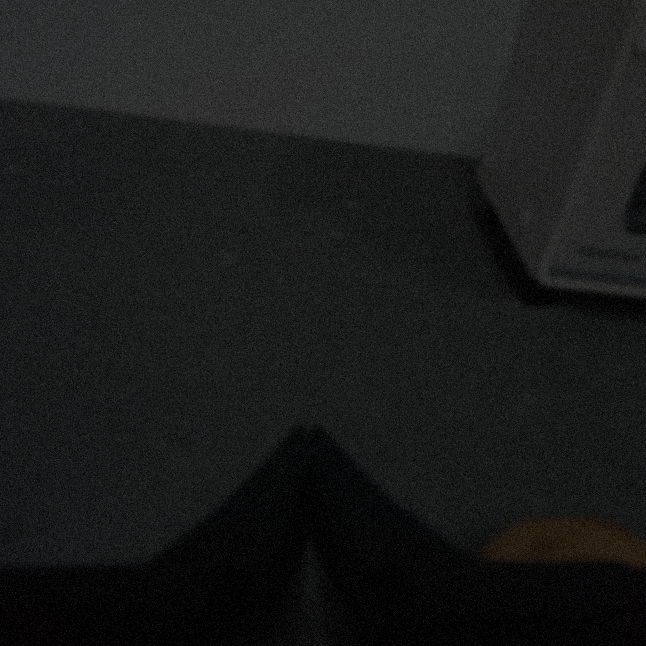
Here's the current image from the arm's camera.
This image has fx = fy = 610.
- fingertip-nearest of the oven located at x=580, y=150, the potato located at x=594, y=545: The potato.
